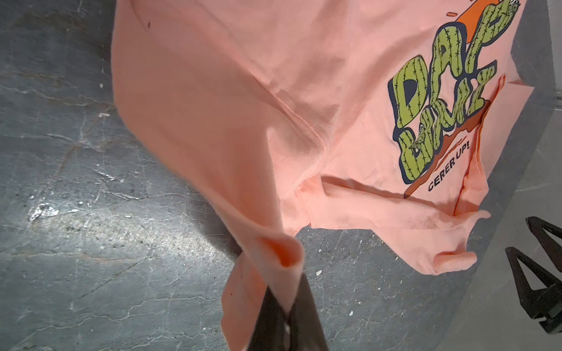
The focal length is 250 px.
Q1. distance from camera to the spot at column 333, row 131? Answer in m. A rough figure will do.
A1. Around 0.21 meters.

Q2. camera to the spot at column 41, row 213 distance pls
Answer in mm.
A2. Around 137 millimeters.

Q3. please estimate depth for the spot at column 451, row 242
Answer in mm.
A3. Around 418 millimeters.

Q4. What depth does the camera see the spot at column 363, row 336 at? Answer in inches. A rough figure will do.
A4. Around 15 inches.

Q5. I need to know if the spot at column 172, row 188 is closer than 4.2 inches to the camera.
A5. Nope.

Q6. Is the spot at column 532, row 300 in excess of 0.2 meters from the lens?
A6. Yep.

